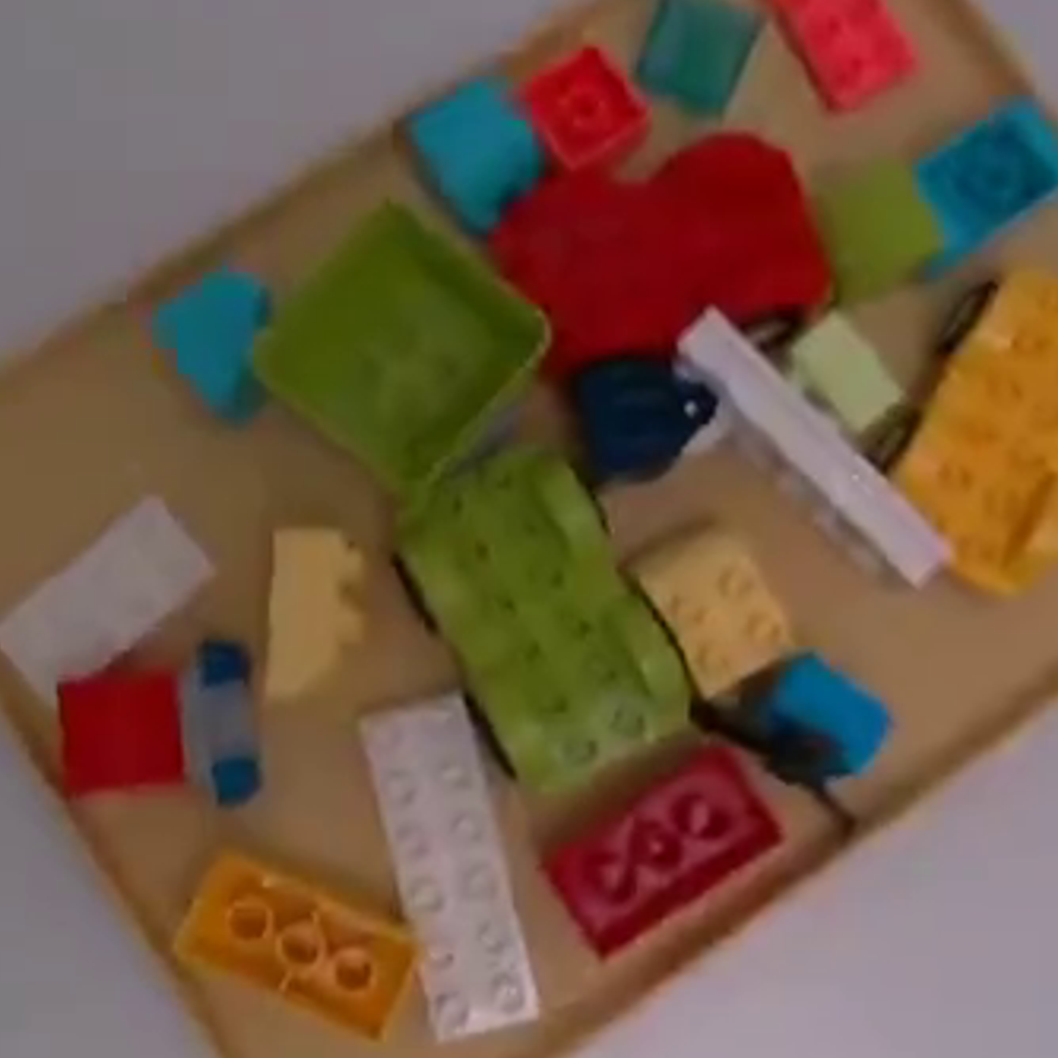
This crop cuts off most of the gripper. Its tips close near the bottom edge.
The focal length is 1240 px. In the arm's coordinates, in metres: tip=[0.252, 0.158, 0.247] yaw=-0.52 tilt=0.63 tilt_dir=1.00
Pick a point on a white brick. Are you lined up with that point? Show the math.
White brick: at (451, 866)
Where the gripper would land if lowered vertically: (482, 866)
Gap right in the picture ≈ -0.009 m
Gap up in the picture ≈ 0.001 m
Picture right, in the arm's axes = (cos(yaw), sin(yaw)) = (cos(-0.52), sin(-0.52)) = (0.868, -0.497)
Picture up, in the arm's axes = (-sin(yaw), cos(yaw)) = (0.497, 0.868)
Move = gap right * picture right + gap up * picture up = -0.009 * (0.868, -0.497) + 0.001 * (0.497, 0.868) = (-0.007, 0.005) m
Goal = tip + move = (0.252, 0.158) + (-0.007, 0.005) = (0.245, 0.163) m
Length of the move = sqrt((-0.007)^2 + 0.005^2) = 0.009 m
Lined up (within 0.02 m)? 0.009 < 0.02, so yes
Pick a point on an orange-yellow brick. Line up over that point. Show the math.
Orange-yellow brick: at (296, 948)
Where the gripper would land if lowered vertically: (482, 866)
Gap right in the picture ≈ -0.052 m
Gap up in the picture ≈ -0.022 m
Picture right, in the arm's axes = (cos(yaw), sin(yaw)) = (cos(-0.52), sin(-0.52)) = (0.868, -0.497)
Picture up, in the arm's axes = (-sin(yaw), cos(yaw)) = (0.497, 0.868)
Move = gap right * picture right + gap up * picture up = -0.052 * (0.868, -0.497) + (-0.022) * (0.497, 0.868) = (-0.056, 0.007) m
Goal = tip + move = (0.252, 0.158) + (-0.056, 0.007) = (0.196, 0.165) m
Length of the move = sqrt((-0.056)^2 + 0.007^2) = 0.056 m
Lined up to begin with (within 0.02 m)? 0.056 >= 0.02, so no
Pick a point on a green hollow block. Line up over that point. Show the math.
Green hollow block: at (403, 346)
Where the gripper would land if lowered vertically: (482, 866)
Gap right in the picture ≈ -0.023 m
Gap up in the picture ≈ 0.148 m
Picture right, in the arm's axes = (cos(yaw), sin(yaw)) = (cos(-0.52), sin(-0.52)) = (0.868, -0.497)
Picture up, in the arm's axes = (-sin(yaw), cos(yaw)) = (0.497, 0.868)
Move = gap right * picture right + gap up * picture up = -0.023 * (0.868, -0.497) + 0.148 * (0.497, 0.868) = (0.054, 0.140) m
Goal = tip + move = (0.252, 0.158) + (0.054, 0.140) = (0.306, 0.298) m
Length of the move = sqrt(0.054^2 + 0.140^2) = 0.150 m
Lined up to begin with (within 0.02 m)? 0.150 >= 0.02, so no
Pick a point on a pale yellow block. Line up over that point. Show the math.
Pale yellow block: at (714, 609)
Where the gripper would land if lowered vertically: (482, 866)
Gap right in the picture ≈ 0.068 m
Gap up in the picture ≈ 0.074 m
Picture right, in the arm's axes = (cos(yaw), sin(yaw)) = (cos(-0.52), sin(-0.52)) = (0.868, -0.497)
Picture up, in the arm's axes = (-sin(yaw), cos(yaw)) = (0.497, 0.868)
Move = gap right * picture right + gap up * picture up = 0.068 * (0.868, -0.497) + 0.074 * (0.497, 0.868) = (0.096, 0.030) m
Goal = tip + move = (0.252, 0.158) + (0.096, 0.030) = (0.348, 0.188) m
Length of the move = sqrt(0.096^2 + 0.030^2) = 0.101 m
Lined up to begin with (within 0.02 m)? 0.101 >= 0.02, so no
